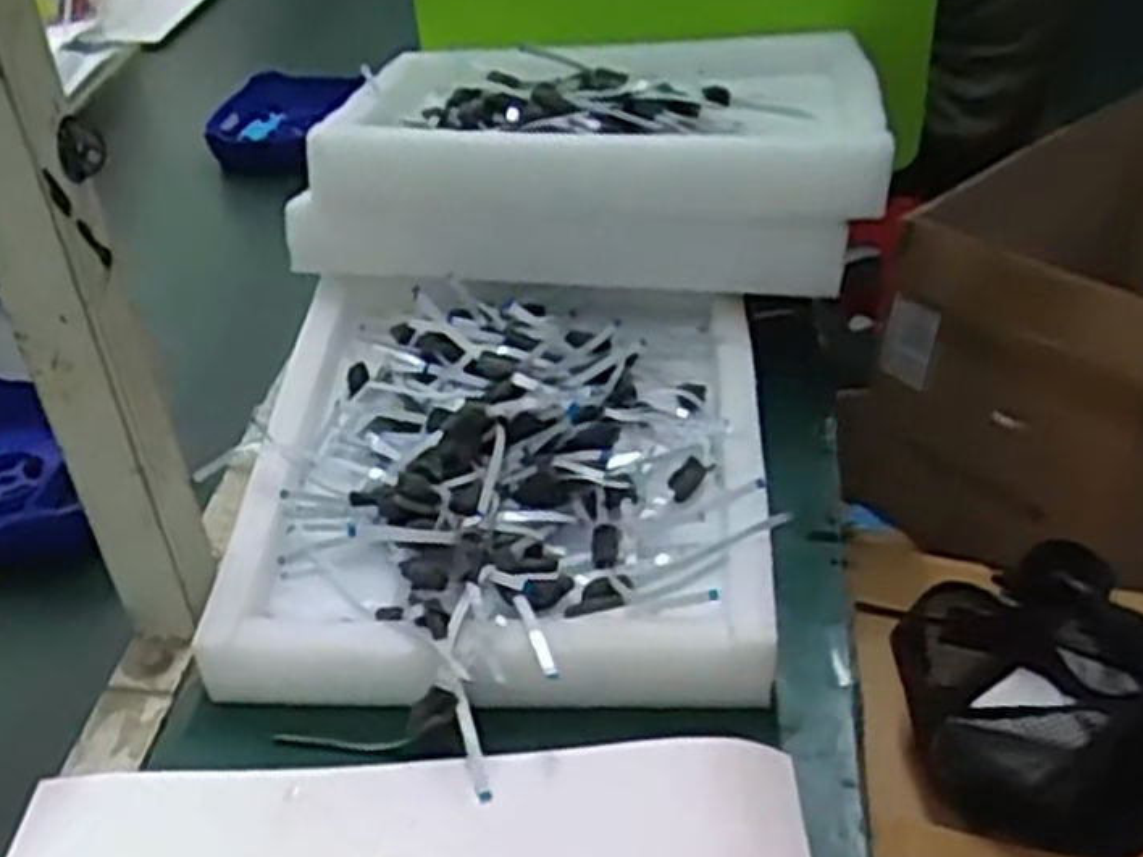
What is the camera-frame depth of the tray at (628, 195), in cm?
82.0
